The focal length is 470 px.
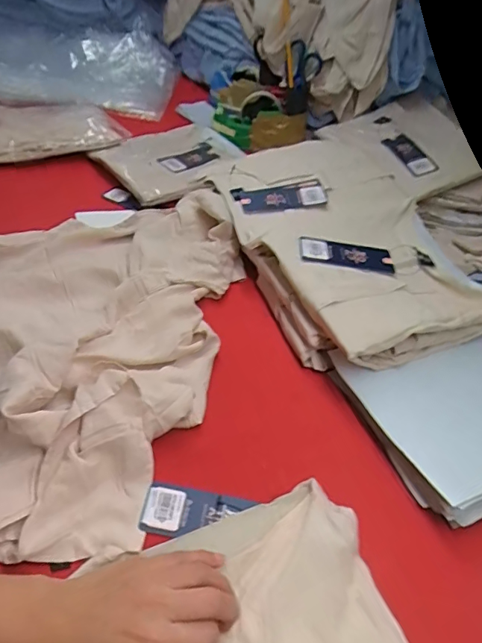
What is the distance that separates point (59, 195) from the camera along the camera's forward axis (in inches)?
35.93

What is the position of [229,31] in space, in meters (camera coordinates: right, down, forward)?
(-0.028, -0.691, 1.123)

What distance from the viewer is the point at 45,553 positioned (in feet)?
1.24

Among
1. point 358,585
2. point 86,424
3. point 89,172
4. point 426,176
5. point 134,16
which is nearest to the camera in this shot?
point 358,585

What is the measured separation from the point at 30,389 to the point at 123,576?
192 mm

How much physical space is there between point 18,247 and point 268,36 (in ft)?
2.07

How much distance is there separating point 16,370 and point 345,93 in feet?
2.54

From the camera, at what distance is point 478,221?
77.4 cm

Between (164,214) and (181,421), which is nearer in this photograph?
(181,421)

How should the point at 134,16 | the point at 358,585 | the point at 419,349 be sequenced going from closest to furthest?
the point at 358,585 < the point at 419,349 < the point at 134,16

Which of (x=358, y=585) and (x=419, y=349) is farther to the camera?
(x=419, y=349)

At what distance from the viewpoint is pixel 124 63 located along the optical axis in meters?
1.16

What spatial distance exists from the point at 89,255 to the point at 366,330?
0.39m

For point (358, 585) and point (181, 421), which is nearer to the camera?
point (358, 585)

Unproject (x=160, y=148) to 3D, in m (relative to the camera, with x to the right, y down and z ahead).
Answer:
(-0.151, -0.326, 0.889)

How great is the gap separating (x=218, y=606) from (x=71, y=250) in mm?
498

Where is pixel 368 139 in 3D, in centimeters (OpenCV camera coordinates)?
(22.6, -32.3, 83.7)

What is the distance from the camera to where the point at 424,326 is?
0.53m

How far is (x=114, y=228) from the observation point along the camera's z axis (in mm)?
708

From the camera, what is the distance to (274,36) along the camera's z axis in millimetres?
900

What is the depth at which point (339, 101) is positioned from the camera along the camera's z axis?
915 millimetres

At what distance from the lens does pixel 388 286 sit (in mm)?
572

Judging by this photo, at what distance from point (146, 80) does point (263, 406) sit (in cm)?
95.6
